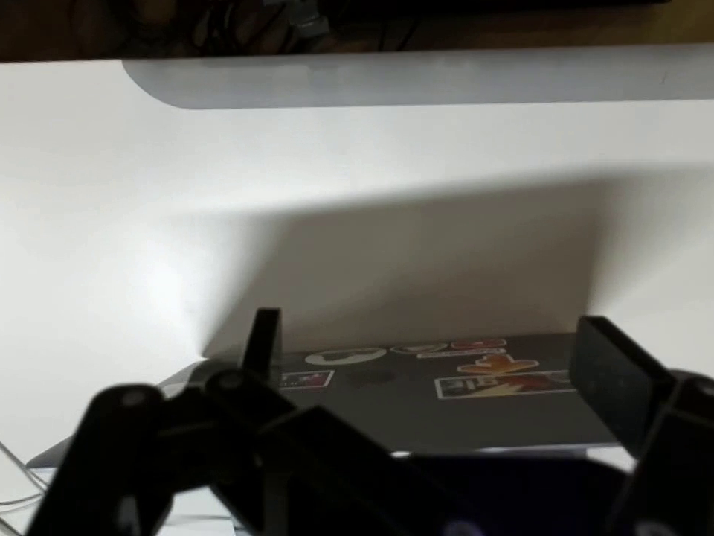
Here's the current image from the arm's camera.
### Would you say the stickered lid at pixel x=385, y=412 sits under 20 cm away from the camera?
Nope.

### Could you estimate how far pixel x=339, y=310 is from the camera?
42.9 cm.

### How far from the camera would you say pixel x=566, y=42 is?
104.3 cm.

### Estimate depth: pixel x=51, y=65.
38.8 cm.

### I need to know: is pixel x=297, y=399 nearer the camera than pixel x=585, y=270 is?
Yep.

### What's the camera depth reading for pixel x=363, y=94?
38.3 cm.

